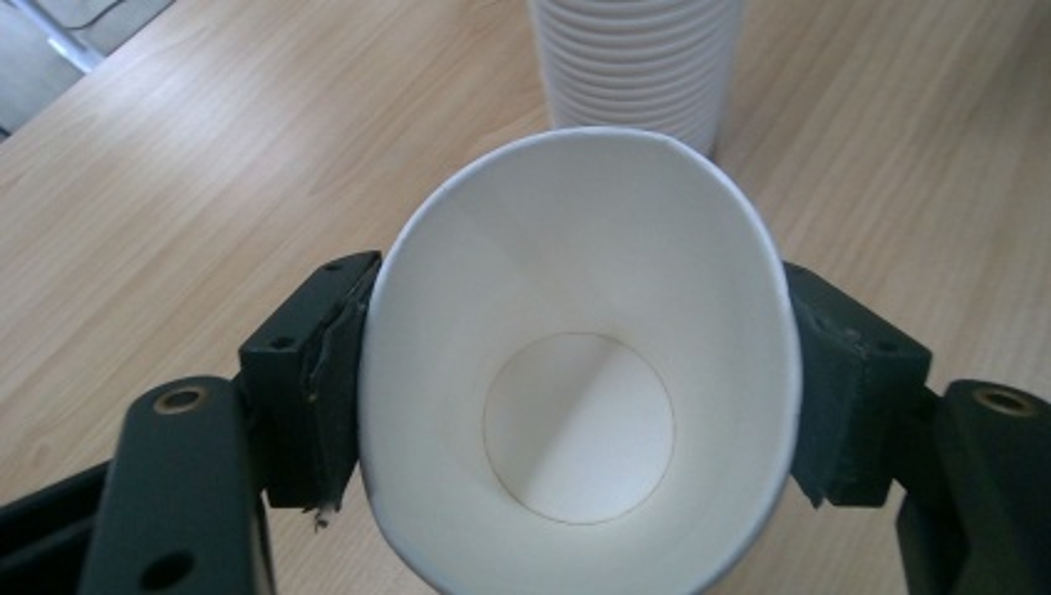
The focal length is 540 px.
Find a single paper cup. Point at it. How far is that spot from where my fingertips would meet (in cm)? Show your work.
Where the fingertips would meet: at (573, 307), depth ~ 11.2 cm
Single paper cup: at (581, 373), depth ~ 12.9 cm
Ahead = object depth - fingertip depth = 12.9 - 11.2 = 1.7 cm
Right of the fingertips ~ 0.3 cm
Down from the fingertips ~ 1.6 cm
Distance = sqrt(ahead**2 + right**2 + down**2) = sqrt(1.7**2 + 0.3**2 + 1.6**2) = 2.4 cm
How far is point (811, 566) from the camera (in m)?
0.16
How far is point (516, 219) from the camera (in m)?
0.10
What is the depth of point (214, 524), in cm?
5.1
